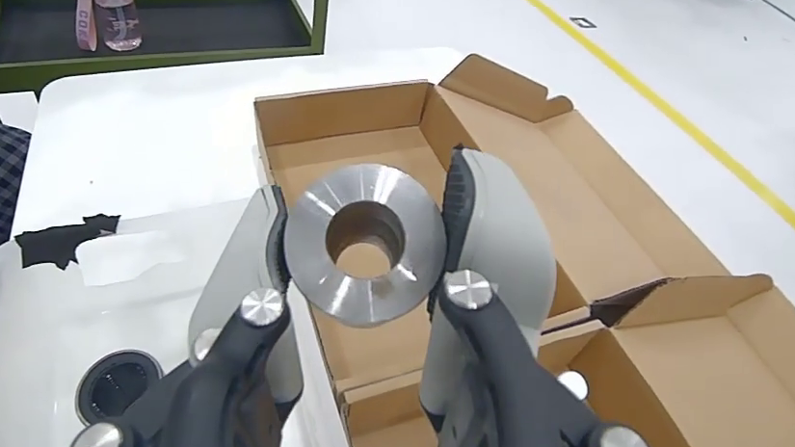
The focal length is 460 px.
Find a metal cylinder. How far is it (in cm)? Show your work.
Position in the image: (378, 205)
Endpoints: (315, 183), (417, 305)
Apparent size = sqrt((417 - 315)^2 + (305 - 183)^2) = 159 px
True size: about 3.8 cm
Depth = focal length * true size / apparent size = 460 * 3.8 / 159 = 11.0 cm
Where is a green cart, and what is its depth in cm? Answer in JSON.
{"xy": [22, 46], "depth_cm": 91.7}
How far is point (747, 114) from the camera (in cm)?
209.2
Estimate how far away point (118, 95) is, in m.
0.58
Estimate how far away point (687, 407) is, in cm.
32.2
